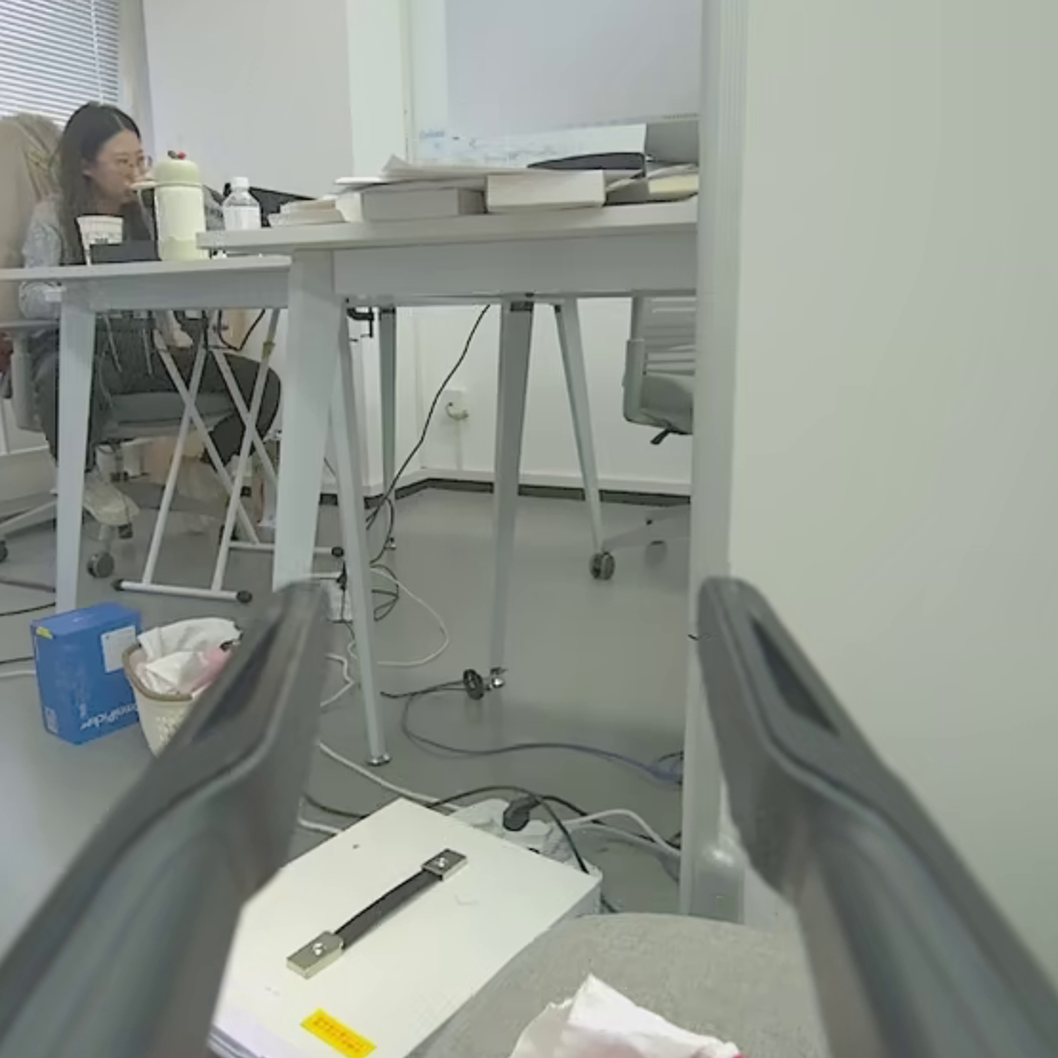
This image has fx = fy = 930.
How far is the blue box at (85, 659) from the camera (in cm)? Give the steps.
True size ≈ 22.5 cm
Edges: (85, 607), (85, 742)
Apparent size = 742 - 607 = 135 px
Distance = focal length * true size / apparent size = 930 * 22.5 / 135 = 155.0 cm
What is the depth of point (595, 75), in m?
2.78
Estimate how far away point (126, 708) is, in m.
1.57
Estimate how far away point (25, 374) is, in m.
2.30
